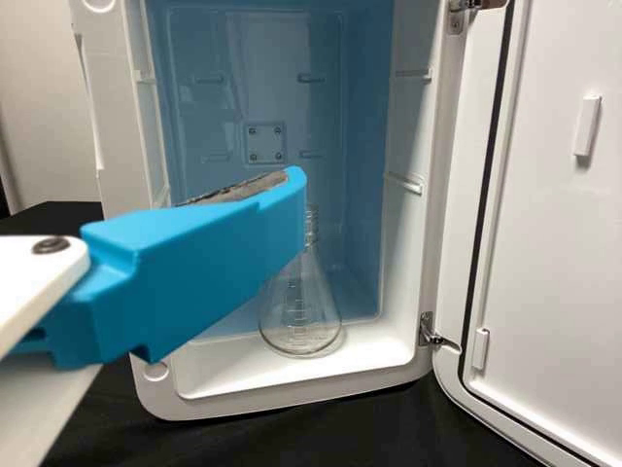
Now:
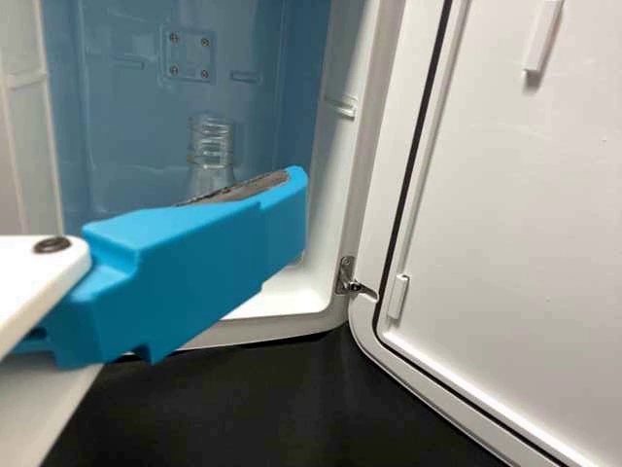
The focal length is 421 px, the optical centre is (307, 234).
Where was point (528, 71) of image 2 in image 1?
[577, 155]
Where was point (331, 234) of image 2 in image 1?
[409, 293]
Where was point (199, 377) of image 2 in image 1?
[308, 432]
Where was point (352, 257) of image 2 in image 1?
[431, 312]
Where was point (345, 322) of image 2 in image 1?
[430, 372]
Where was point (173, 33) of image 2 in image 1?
[251, 128]
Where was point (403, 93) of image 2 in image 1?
[465, 173]
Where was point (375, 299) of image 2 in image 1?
[458, 351]
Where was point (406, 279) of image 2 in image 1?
[487, 333]
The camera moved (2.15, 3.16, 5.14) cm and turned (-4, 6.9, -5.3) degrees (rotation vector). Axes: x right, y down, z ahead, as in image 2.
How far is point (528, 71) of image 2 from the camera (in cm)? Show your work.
In image 1: (577, 155)
Lens distortion: small
Without the rotation = (577, 155) rotated by (4, -6.9, 5.3) degrees = (520, 152)
Parallax in y = 152 - 71 = 81 px
Pixels from centre = 152 - 234 = -82 px
Depth = (focal length * move down - pixels from centre * move ahead) / parallax = (421 * 3.16 - (-82) * 5.14) / 81 = (1330.36 - (-421.48)) / 81 = 1751.84 / 81 = 21.6 cm
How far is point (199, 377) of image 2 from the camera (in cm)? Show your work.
In image 1: (308, 432)
Lens distortion: small
Without the rotation = (308, 432) rotated by (4, -6.9, 5.3) degrees = (241, 396)
Parallax in x = 241 - 199 = 42 px
Pixels from centre = 241 - 307 = -66 px
Depth = (focal length * move right - pixels from centre * move ahead) / parallax = (421 * 2.15 - (-66) * 5.14) / 42 = (905.15 - (-339.24)) / 42 = 1244.39 / 42 = 29.6 cm
